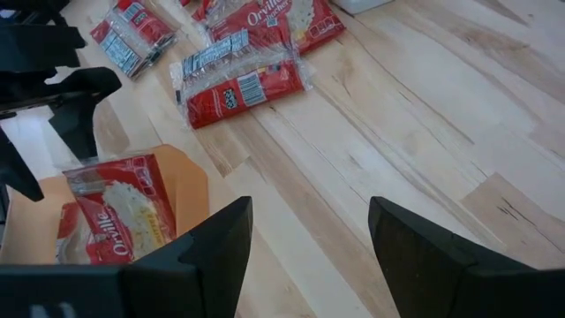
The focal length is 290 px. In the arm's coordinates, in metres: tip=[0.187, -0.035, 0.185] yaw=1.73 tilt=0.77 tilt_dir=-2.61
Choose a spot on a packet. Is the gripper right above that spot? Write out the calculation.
Packet: at (116, 186)
Spot straight below the gripper: (363, 244)
Offset right in the image ≈ -0.220 m
Offset up in the image ≈ 0.050 m
Image right, in the arm's axes = (cos(yaw), sin(yaw)) = (cos(1.73), sin(1.73)) = (-0.159, 0.987)
Image up, in the arm's axes = (-sin(yaw), cos(yaw)) = (-0.987, -0.159)
Move = offset right × image right + offset up × image up = -0.220 × (-0.159, 0.987) + 0.050 × (-0.987, -0.159) = (-0.014, -0.225) m
New position = tip + move = (0.187, -0.035) + (-0.014, -0.225) = (0.173, -0.260) m
Distance to move = √((-0.014)² + (-0.225)²) = 0.225 m
Lined up (within 0.02 m)? 0.225 ≥ 0.02, so no
